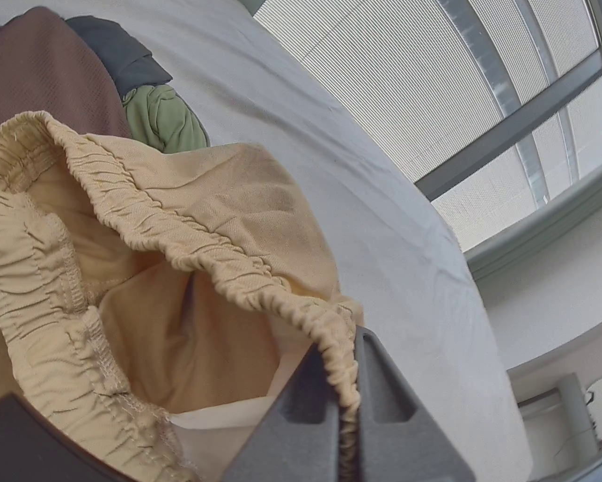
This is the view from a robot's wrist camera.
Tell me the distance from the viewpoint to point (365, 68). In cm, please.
94.2 cm
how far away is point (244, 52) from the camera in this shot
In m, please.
0.485 m
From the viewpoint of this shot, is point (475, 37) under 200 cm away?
yes
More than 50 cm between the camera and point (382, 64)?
yes
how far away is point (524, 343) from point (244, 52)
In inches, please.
91.0 in
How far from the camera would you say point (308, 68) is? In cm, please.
97.5 cm
